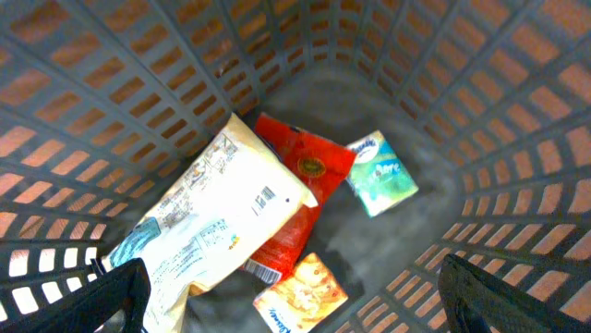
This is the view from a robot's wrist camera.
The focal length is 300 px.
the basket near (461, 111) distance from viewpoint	25.7 centimeters
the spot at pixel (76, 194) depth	25.9 centimeters
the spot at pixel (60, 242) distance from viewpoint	27.2 centimeters
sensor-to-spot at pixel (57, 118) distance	19.7 centimeters
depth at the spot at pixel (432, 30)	22.4 centimeters
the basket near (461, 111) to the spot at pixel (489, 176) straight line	6.5 centimeters
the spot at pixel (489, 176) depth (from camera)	26.6 centimeters
